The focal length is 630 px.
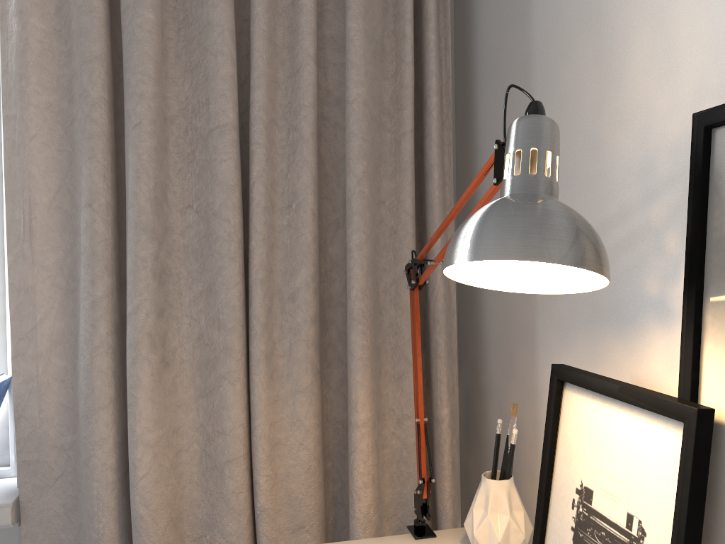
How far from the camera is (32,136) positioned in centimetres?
111

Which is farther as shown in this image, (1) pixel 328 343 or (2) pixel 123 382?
(1) pixel 328 343

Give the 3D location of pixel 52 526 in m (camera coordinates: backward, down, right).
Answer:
(-1.15, 0.47, -0.57)

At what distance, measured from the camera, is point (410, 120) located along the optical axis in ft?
4.06

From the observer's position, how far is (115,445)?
1117 mm

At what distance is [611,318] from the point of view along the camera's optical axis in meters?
0.85

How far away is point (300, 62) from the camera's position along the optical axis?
121 centimetres

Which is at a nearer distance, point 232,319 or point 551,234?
point 551,234

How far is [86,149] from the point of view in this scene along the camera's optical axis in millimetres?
1105

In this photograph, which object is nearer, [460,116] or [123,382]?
[123,382]

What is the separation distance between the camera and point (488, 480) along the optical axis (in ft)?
3.23

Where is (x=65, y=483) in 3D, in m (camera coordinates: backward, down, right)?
(-1.15, 0.39, -0.54)

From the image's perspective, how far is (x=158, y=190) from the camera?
1121mm

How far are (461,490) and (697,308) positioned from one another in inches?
36.2

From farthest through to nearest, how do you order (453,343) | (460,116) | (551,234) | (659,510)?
1. (460,116)
2. (453,343)
3. (659,510)
4. (551,234)

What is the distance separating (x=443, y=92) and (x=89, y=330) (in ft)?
2.64

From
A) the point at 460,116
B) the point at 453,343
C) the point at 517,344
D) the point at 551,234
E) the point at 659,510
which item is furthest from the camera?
the point at 460,116

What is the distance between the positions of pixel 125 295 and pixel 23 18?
518 millimetres

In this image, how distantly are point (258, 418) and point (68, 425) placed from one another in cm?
34

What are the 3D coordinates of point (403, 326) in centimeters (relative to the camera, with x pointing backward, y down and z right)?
(-123, 11, 8)

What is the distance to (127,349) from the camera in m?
1.09

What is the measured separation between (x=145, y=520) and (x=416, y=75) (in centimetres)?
99

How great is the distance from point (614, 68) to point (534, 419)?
1.89ft
